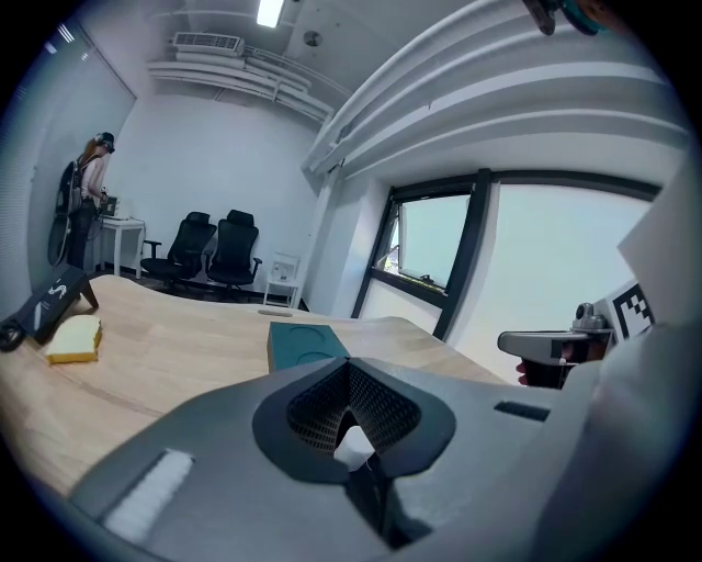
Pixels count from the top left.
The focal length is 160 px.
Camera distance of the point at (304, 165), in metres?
2.012 m
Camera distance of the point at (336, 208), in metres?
2.151 m
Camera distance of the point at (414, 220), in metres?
1.567 m
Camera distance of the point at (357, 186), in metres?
1.716 m
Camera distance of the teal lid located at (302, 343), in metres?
0.314 m
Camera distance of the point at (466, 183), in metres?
0.931 m
